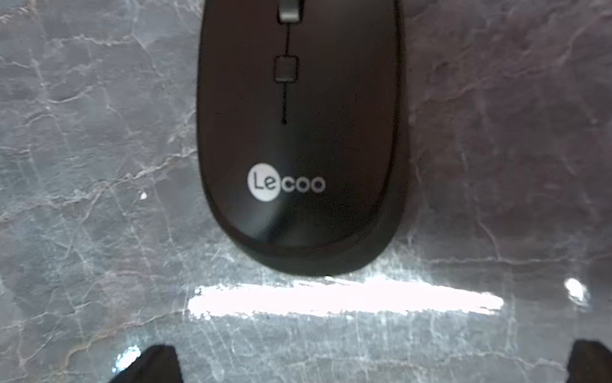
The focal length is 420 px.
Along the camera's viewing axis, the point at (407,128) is 12.5 cm out.
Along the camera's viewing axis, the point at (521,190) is 12.1 cm out.
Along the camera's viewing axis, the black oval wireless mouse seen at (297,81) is 10.9 cm out.
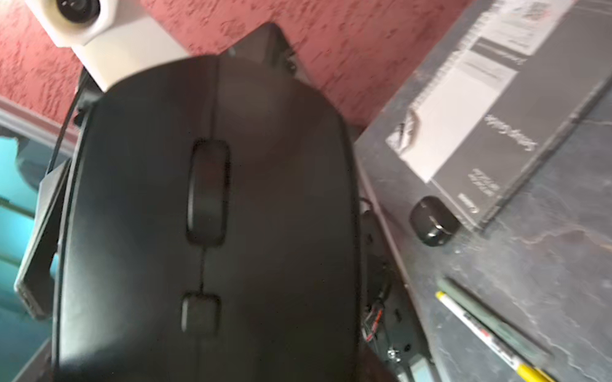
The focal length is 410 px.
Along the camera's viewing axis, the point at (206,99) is 7.9 cm out.
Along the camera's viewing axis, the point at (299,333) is 8.3 cm out.
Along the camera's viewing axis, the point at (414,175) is 61.3 cm out.
